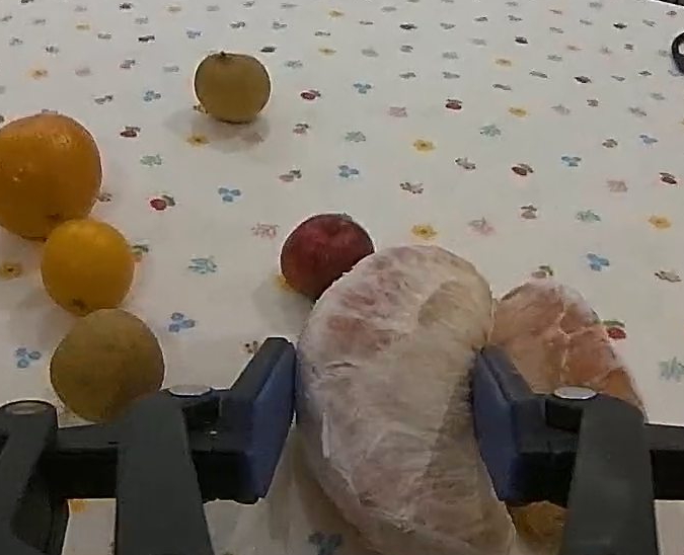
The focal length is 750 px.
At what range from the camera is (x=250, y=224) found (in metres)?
0.232

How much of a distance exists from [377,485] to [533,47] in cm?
28.9

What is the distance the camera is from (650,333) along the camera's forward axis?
0.203m

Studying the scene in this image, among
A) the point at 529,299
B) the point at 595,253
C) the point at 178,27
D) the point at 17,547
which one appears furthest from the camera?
the point at 178,27

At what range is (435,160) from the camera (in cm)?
26.6

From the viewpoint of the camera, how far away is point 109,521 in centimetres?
14.7

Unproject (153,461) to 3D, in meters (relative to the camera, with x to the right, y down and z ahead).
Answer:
(-0.021, 0.021, 0.081)

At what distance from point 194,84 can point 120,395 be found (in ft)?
0.558

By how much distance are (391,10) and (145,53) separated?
13.0cm

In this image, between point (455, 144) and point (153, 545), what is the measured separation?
230mm

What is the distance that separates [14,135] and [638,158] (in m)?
0.222

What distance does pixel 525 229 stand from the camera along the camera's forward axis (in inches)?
9.37

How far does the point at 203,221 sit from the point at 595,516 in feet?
0.594

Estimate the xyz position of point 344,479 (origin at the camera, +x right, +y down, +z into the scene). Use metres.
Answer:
(0.000, 0.033, 0.119)

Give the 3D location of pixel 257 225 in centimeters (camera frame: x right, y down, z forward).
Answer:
(-2.6, -1.6, 23.2)

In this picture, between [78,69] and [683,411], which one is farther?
[78,69]

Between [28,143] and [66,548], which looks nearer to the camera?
[66,548]

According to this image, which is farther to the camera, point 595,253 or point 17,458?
point 595,253

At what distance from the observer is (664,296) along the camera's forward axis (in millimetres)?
215

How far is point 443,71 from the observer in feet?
1.049

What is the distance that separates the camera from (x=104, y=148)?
258 millimetres

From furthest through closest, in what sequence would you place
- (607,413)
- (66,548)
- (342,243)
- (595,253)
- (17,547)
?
(595,253) → (342,243) → (66,548) → (607,413) → (17,547)

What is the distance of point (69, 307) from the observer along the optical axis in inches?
7.54
